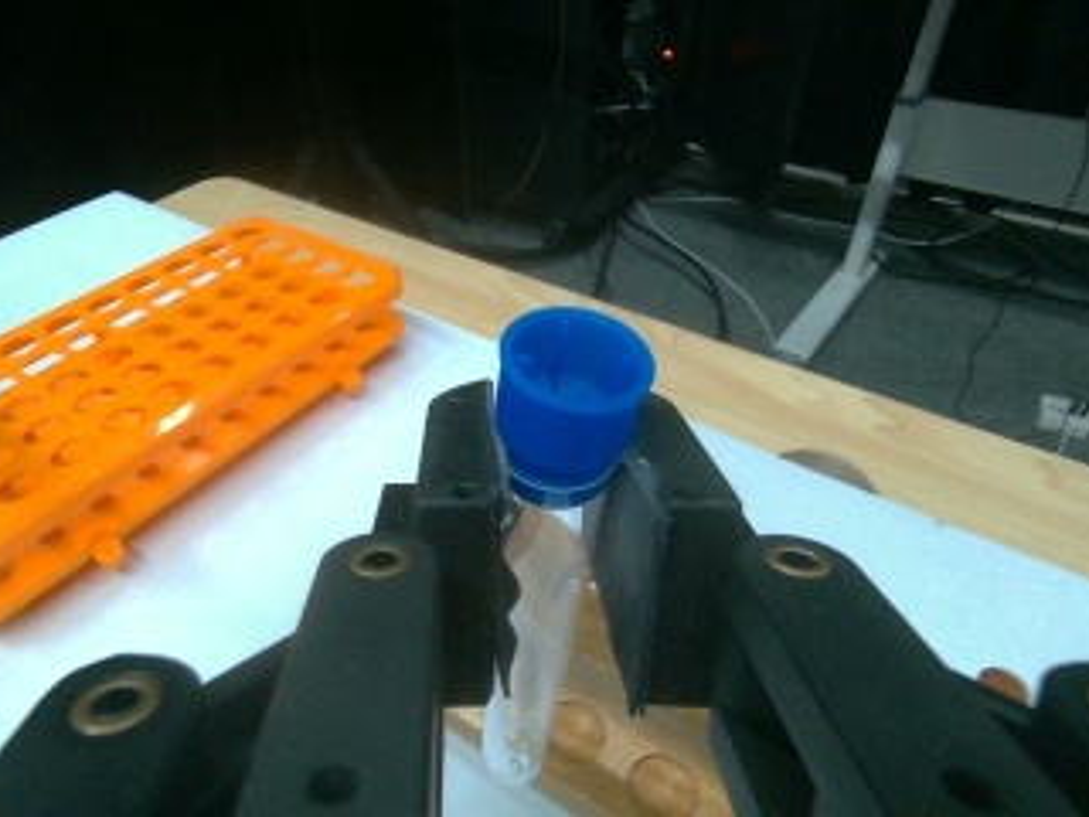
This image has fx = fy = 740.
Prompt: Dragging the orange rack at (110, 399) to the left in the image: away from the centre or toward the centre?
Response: Away from the centre

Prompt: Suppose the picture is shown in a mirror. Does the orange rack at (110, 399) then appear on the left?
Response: No

